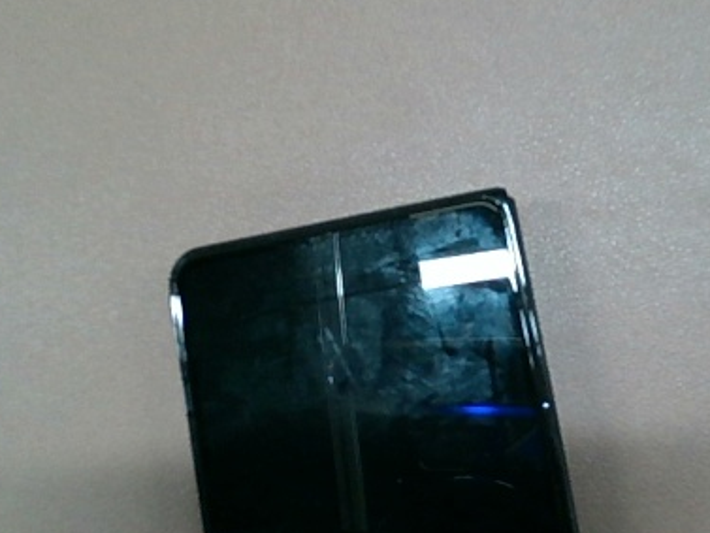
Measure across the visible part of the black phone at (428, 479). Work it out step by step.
Real size ≈ 6.7 cm
Edges: (202, 515), (563, 459)
Size in the image = √((563 - 202)² + (515 - 459)²) = 365 px
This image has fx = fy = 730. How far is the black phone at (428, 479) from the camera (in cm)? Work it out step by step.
Depth = focal length × real size / size in the image = 730 × 6.7 / 365 = 13.4 cm
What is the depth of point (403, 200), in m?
0.151
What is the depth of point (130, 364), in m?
0.153
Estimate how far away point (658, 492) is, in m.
0.143
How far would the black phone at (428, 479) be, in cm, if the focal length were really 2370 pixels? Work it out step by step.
Depth = focal length × real size / size in the image = 2370 × 6.7 / 365 = 43.5 cm
